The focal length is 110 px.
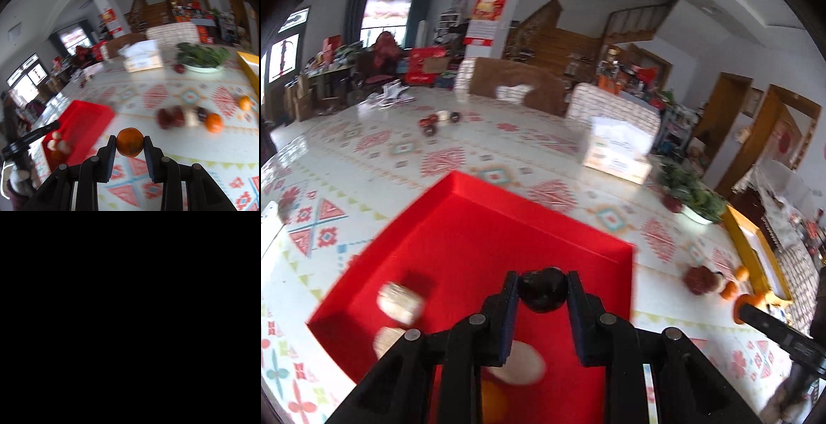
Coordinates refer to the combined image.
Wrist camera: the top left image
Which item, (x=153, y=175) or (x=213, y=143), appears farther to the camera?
(x=213, y=143)

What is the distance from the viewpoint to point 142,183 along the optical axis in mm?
139

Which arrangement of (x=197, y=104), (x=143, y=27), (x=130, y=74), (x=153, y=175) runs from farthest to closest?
(x=143, y=27)
(x=130, y=74)
(x=197, y=104)
(x=153, y=175)

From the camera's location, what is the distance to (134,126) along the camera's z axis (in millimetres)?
234

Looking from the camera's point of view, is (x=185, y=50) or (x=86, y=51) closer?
(x=185, y=50)

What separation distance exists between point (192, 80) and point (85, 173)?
1.041ft

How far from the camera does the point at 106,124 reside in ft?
0.861

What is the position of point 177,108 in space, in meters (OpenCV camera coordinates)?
(0.090, 0.005, 0.188)

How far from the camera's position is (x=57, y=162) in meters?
0.235

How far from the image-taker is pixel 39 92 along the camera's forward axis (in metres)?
3.549

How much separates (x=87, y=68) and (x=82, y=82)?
40.5 cm

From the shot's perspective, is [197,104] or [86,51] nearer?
[197,104]

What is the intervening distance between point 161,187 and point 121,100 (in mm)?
253

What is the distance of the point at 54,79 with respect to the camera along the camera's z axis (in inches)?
140.67

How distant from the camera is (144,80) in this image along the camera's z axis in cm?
35.6

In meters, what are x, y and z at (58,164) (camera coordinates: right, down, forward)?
(-0.211, 0.171, 0.228)

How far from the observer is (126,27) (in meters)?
2.238

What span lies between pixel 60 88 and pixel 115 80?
14.376 feet

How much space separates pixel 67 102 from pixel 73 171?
559 millimetres

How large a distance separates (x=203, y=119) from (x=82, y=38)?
23.921ft

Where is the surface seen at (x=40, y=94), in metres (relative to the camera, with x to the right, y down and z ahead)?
(-3.978, -0.570, 3.598)

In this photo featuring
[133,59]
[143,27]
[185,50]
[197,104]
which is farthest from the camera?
[143,27]

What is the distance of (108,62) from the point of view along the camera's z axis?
737 millimetres
